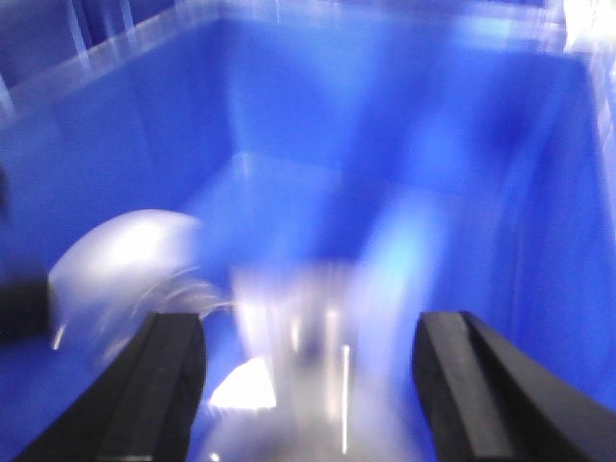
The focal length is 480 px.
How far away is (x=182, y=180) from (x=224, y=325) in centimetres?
13.8

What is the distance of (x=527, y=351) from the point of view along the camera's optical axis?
0.966ft

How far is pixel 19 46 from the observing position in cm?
40.9

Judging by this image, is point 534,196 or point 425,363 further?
point 534,196

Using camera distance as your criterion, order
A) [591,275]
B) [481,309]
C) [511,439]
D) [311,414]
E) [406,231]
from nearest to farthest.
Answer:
[511,439] < [591,275] < [311,414] < [481,309] < [406,231]

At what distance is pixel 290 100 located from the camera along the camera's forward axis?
44.1cm

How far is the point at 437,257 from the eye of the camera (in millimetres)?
389

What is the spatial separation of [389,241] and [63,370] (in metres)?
0.265

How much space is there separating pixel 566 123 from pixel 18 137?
35.8 cm

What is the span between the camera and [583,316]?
226mm

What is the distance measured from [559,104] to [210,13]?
291 mm

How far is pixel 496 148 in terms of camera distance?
403 mm

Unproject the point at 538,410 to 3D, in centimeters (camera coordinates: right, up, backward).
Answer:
(3.4, -2.9, -7.0)

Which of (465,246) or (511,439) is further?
(465,246)

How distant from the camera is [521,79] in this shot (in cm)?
36.4

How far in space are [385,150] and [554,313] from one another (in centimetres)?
21.7

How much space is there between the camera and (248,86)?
0.442m

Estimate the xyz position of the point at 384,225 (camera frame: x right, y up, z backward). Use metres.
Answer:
(0.069, -0.009, -0.420)

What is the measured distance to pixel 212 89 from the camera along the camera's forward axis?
43.1 centimetres

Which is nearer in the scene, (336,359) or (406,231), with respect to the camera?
(336,359)

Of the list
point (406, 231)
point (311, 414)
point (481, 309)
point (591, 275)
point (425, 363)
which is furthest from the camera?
point (406, 231)

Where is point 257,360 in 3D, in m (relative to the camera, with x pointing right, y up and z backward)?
(-0.035, -0.101, -0.326)

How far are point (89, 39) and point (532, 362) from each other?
48.8 centimetres
